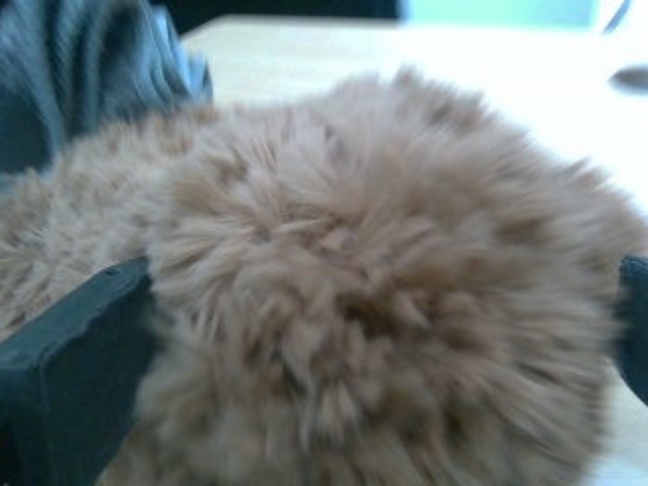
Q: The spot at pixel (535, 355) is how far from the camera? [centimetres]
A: about 6.8 centimetres
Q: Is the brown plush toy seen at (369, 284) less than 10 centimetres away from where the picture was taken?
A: yes
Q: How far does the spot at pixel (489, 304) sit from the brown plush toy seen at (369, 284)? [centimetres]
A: about 1.9 centimetres
